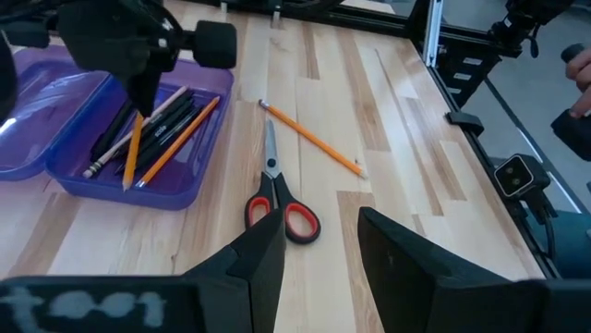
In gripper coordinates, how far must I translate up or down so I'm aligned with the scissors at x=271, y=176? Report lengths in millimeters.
down by 70 mm

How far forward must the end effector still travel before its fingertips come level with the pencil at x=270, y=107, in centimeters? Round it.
33 cm

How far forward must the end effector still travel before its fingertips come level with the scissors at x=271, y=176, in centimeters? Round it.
23 cm

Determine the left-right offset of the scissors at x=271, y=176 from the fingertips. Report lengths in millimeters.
left by 40 mm

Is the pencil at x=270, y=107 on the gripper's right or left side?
left

